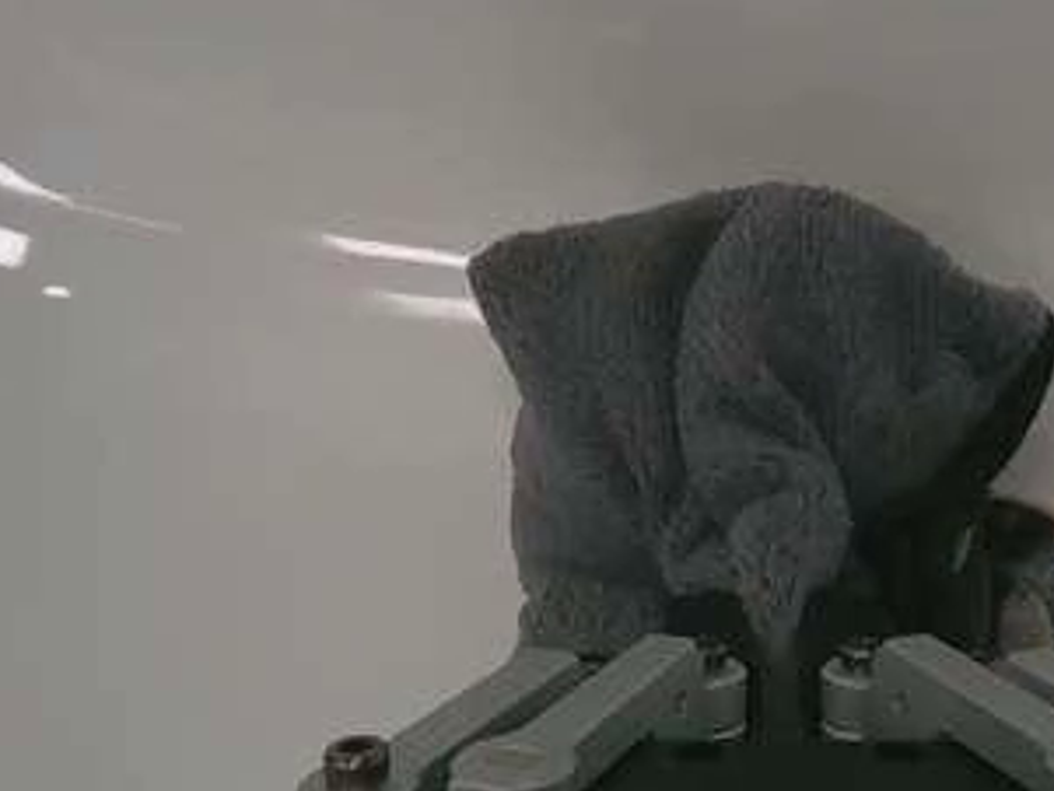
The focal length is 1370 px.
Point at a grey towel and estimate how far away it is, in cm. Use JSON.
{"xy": [765, 376], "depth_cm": 19.1}
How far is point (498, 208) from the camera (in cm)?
26.5
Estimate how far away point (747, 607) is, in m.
0.178
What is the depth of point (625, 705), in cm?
14.1
